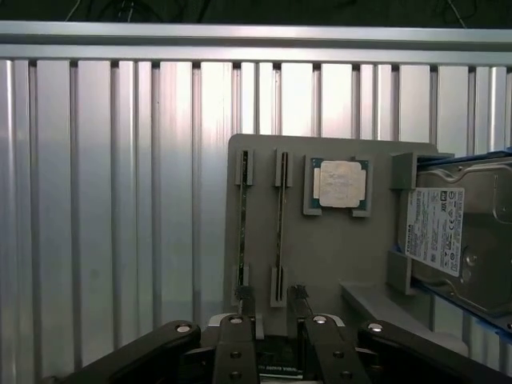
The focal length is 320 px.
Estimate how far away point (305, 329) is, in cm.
10.3
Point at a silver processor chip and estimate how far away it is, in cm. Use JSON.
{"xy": [341, 184], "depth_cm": 29.5}
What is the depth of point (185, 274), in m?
0.313
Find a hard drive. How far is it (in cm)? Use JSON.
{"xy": [456, 233], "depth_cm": 21.9}
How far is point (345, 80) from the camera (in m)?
0.315
